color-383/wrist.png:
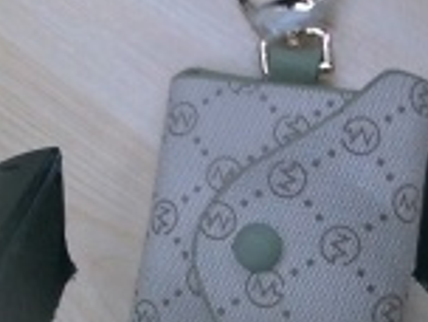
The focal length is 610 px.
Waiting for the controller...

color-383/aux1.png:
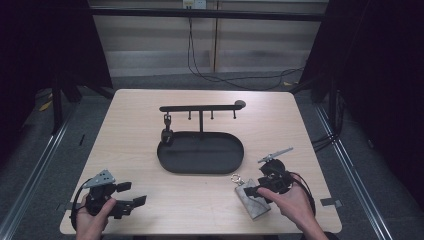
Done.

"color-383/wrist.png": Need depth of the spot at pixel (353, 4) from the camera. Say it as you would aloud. one hundred sixty-seven millimetres
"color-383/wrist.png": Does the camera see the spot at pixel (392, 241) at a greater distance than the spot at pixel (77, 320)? no
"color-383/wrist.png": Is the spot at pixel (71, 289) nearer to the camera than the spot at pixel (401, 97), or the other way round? the spot at pixel (401, 97)
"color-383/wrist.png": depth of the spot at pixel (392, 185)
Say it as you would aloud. one hundred thirty-six millimetres
